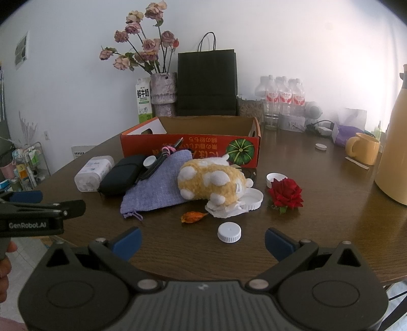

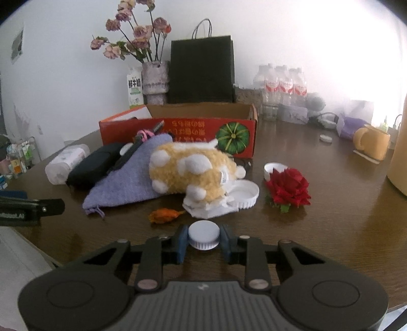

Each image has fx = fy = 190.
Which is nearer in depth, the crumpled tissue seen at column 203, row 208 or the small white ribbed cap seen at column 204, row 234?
small white ribbed cap
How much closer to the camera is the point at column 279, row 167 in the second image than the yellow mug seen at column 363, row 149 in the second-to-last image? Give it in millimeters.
140
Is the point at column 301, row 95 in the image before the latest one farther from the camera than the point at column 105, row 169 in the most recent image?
yep
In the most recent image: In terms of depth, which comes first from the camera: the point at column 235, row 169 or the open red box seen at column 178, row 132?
point at column 235, row 169
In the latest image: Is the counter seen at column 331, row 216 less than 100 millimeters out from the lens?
nope
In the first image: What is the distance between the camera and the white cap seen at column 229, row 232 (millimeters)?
232
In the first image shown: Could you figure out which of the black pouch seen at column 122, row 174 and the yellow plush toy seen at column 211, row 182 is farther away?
black pouch
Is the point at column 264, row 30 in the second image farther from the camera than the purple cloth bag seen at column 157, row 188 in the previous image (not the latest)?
yep
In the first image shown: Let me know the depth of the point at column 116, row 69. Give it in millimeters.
860
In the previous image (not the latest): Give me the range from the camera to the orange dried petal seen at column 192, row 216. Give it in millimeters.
259
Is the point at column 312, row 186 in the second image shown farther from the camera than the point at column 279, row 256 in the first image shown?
yep
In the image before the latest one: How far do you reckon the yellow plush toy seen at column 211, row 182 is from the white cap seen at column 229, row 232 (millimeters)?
69
